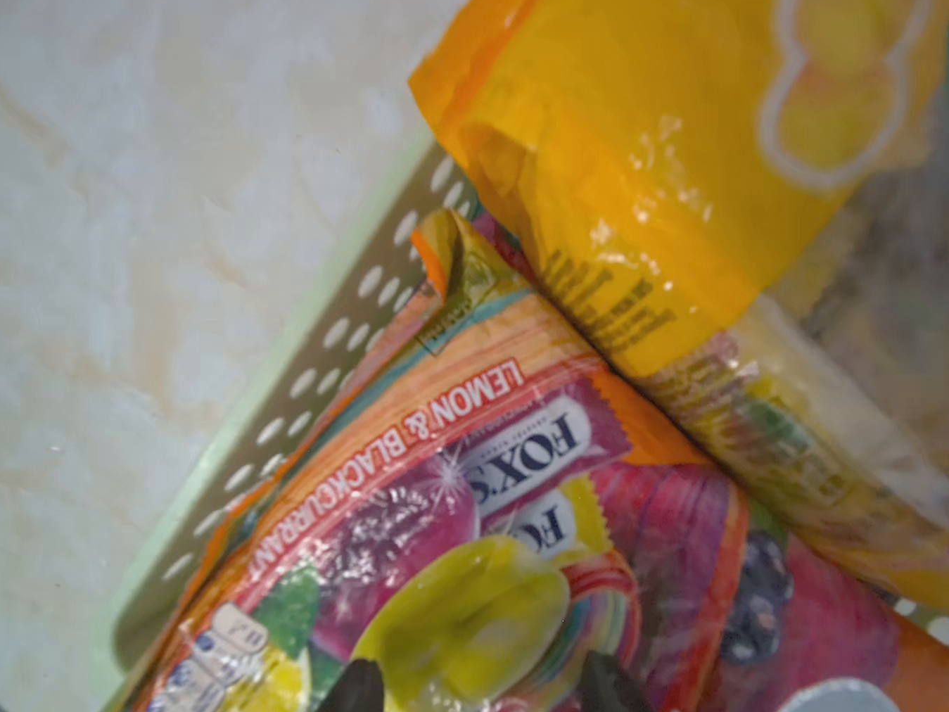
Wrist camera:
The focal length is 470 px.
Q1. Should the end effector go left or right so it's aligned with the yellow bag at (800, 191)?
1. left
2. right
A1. 2. right

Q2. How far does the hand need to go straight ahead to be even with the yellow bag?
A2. 0.013 metres

